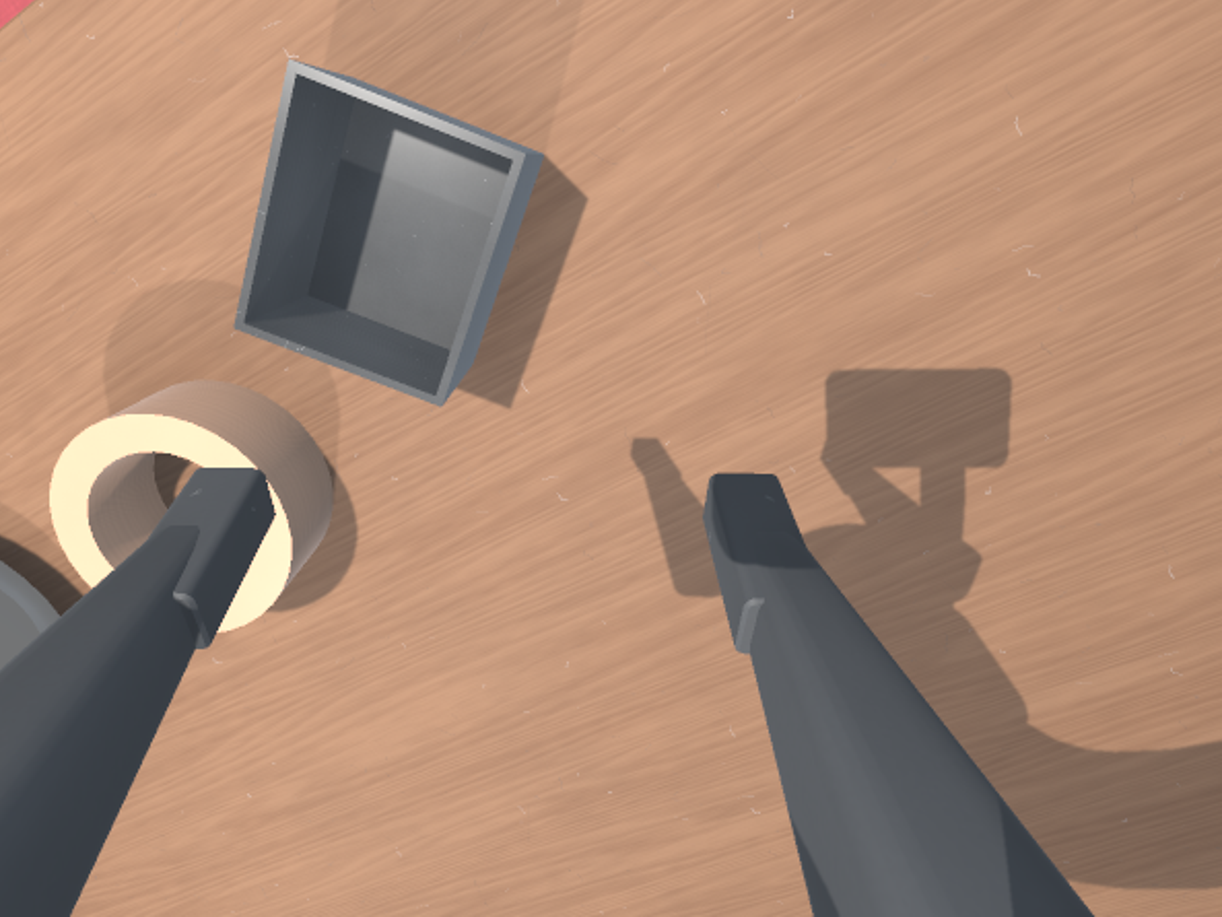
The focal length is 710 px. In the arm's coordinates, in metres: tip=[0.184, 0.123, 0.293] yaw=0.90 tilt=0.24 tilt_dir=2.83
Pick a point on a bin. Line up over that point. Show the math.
Bin: pixel (382, 233)
Spot straight below the gripper: (576, 275)
Error right in the image ≈ -0.084 m
Error up in the image ≈ 0.015 m
Image right, in the arm's axes = (cos(yaw), sin(yaw)) = (cos(0.90), sin(0.90)) = (0.622, 0.783)
Image up, in the arm's axes = (-sin(yaw), cos(yaw)) = (-0.783, 0.622)
Move = error right * image right + error up * image up = -0.084 * (0.622, 0.783) + 0.015 * (-0.783, 0.622) = (-0.064, -0.056) m
Target = tip + move = (0.184, 0.123) + (-0.064, -0.056) = (0.120, 0.067) m
Length of the move = sqrt((-0.064)^2 + (-0.056)^2) = 0.085 m
Already lined up (within 0.02 m)? 0.085 >= 0.02, so no
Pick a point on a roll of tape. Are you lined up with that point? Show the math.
Roll of tape: pixel (211, 435)
Spot straight below the gripper: (576, 275)
Error right in the image ≈ -0.148 m
Error up in the image ≈ -0.064 m
Image right, in the arm's axes = (cos(yaw), sin(yaw)) = (cos(0.90), sin(0.90)) = (0.622, 0.783)
Image up, in the arm's axes = (-sin(yaw), cos(yaw)) = (-0.783, 0.622)
Move = error right * image right + error up * image up = -0.148 * (0.622, 0.783) + (-0.064) * (-0.783, 0.622) = (-0.042, -0.156) m
Target = tip + move = (0.184, 0.123) + (-0.042, -0.156) = (0.142, -0.033) m
Length of the move = sqrt((-0.042)^2 + (-0.156)^2) = 0.162 m
Lined up (within 0.02 m)? 0.162 >= 0.02, so no
